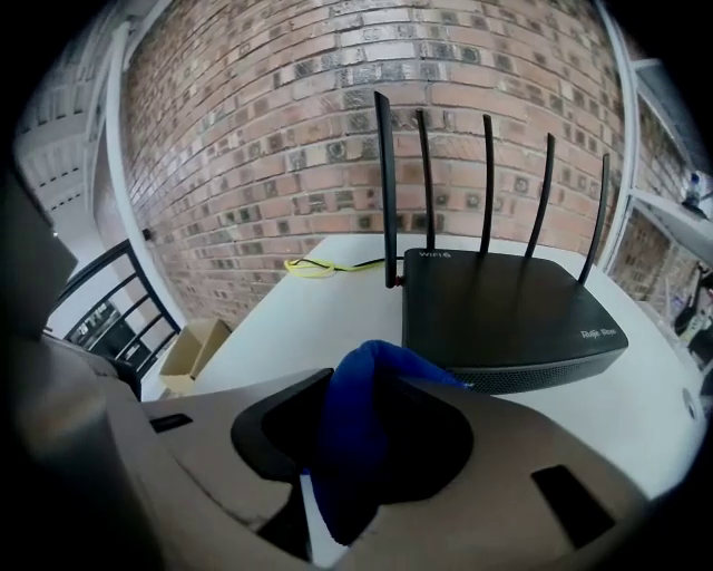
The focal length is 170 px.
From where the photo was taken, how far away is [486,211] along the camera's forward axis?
18.8 centimetres

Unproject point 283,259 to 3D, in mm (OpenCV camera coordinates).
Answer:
(-259, -89, 559)

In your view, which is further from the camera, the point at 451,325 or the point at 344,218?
the point at 344,218

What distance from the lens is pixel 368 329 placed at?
6.83 inches

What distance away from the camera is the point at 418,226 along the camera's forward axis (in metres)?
0.409

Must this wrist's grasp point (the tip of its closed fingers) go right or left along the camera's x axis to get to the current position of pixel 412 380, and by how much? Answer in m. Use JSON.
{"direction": "right", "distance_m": 0.036}

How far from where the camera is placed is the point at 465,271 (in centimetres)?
16.6

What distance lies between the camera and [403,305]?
138 mm

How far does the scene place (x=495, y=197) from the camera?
12.51 inches

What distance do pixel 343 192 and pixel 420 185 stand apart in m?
0.191

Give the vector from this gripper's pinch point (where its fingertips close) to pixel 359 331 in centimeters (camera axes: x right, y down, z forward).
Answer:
(0.9, -0.4, 6.5)

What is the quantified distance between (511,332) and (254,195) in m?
0.643

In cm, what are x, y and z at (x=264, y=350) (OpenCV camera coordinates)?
(-9.8, 7.0, 15.8)

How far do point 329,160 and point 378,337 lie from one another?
0.421 m

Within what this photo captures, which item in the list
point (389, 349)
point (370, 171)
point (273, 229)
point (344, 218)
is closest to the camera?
point (389, 349)

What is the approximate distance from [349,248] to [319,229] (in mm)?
162

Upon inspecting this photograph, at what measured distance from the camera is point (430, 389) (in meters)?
0.068

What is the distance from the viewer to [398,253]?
0.325 m

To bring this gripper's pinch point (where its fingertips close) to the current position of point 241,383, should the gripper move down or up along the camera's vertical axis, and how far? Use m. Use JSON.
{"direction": "down", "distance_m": 0.039}

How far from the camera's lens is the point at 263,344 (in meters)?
0.165

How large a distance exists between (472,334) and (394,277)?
10.6 centimetres

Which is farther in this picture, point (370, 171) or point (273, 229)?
point (273, 229)

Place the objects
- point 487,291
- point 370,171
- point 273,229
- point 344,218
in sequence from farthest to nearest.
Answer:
point 273,229 → point 344,218 → point 370,171 → point 487,291

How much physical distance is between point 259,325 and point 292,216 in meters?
0.380

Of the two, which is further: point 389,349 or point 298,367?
point 298,367

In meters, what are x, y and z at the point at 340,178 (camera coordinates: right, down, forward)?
(-0.043, -0.266, 0.382)

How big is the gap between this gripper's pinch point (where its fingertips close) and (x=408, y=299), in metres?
0.072
